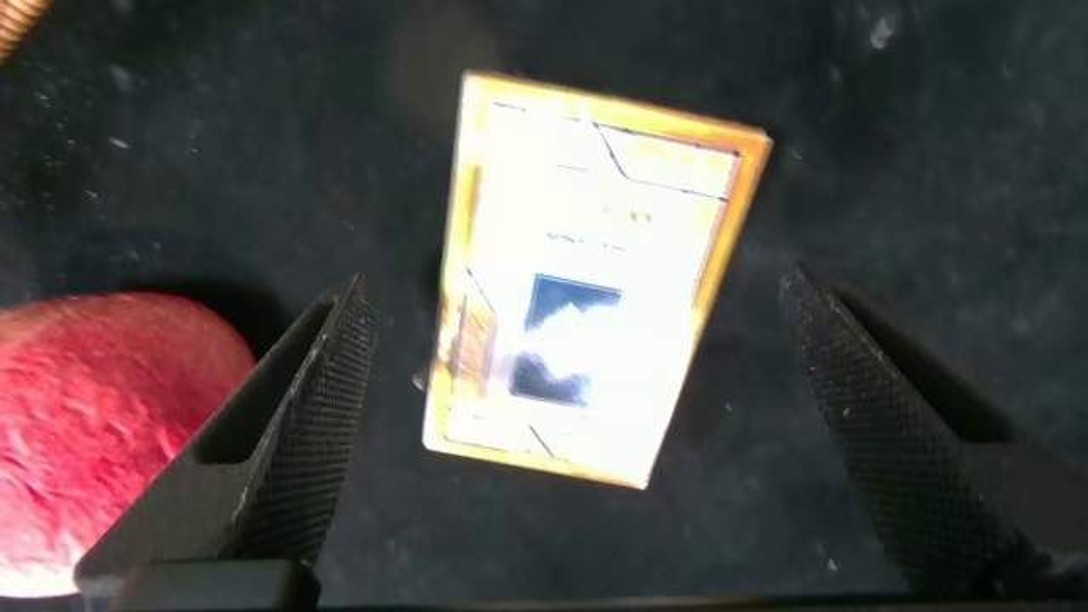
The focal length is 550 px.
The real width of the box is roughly 6.3 cm.
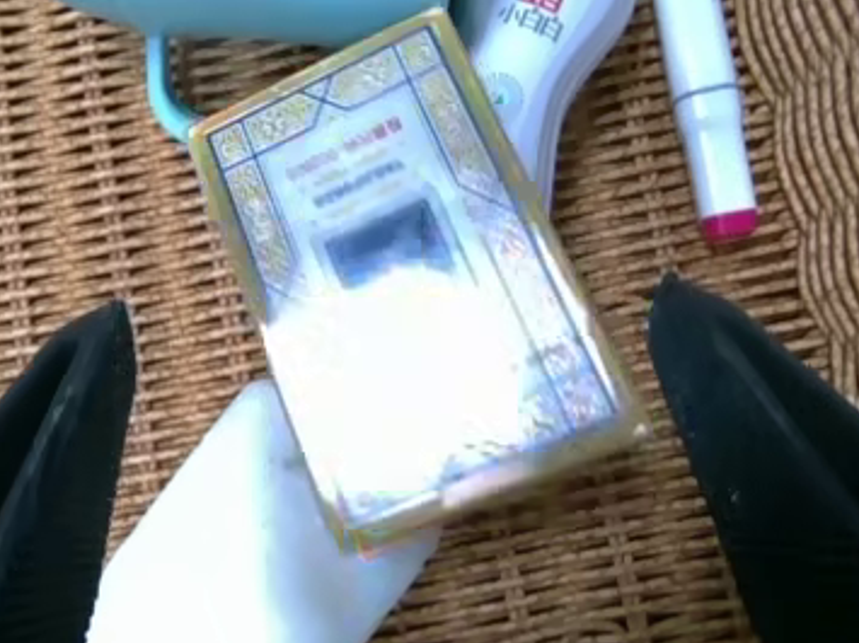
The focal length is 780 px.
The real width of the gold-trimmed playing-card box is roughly 5.6 cm.
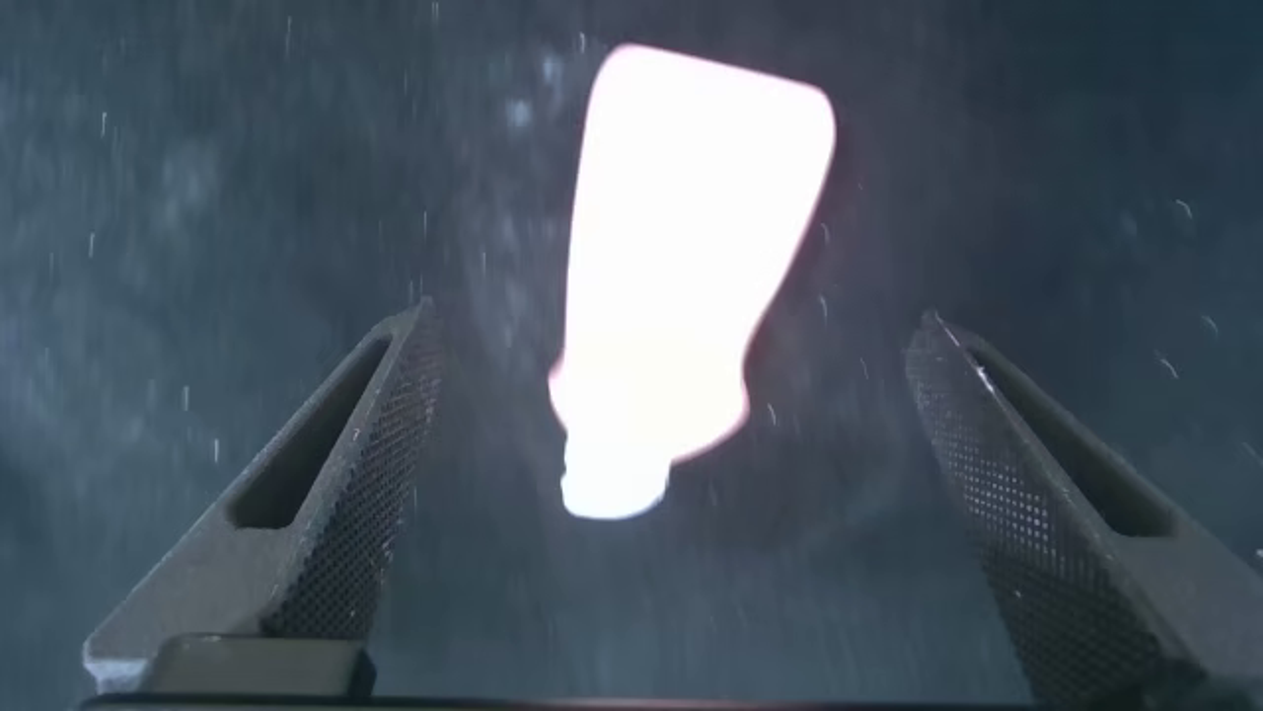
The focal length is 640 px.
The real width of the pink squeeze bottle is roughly 4.7 cm.
